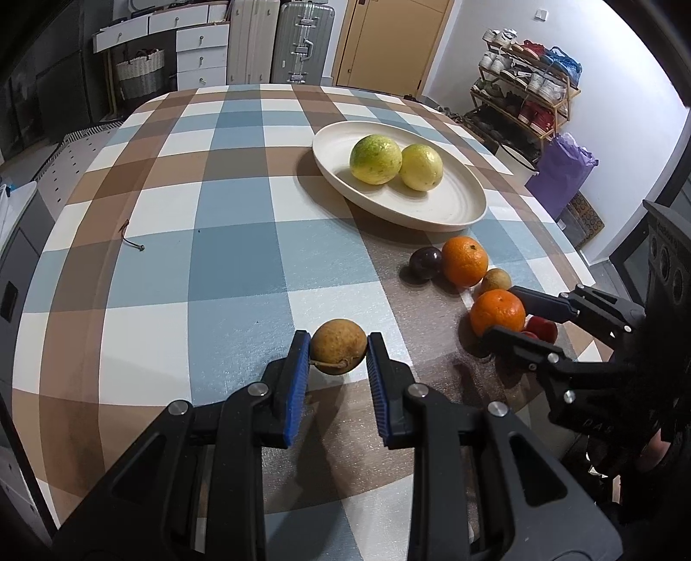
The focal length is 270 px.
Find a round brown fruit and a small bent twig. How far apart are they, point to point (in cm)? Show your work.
Round brown fruit: pixel (337, 341), depth ≈ 10.9 cm
Small bent twig: pixel (131, 244), depth ≈ 15.9 cm
Gap in the image plane ≈ 16.7 cm
Depth gap = 15.9 - 10.9 = 5.0 cm
Distance = sqrt(gap in the image plane^2 + depth gap^2) = sqrt(16.7^2 + 5.0^2) = 17.4 cm
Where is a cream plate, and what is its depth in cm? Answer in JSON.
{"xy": [454, 212], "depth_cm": 25.8}
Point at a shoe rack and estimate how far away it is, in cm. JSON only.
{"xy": [527, 99], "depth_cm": 99.8}
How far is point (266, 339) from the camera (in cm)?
14.4
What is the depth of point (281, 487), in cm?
9.6
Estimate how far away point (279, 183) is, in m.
0.232
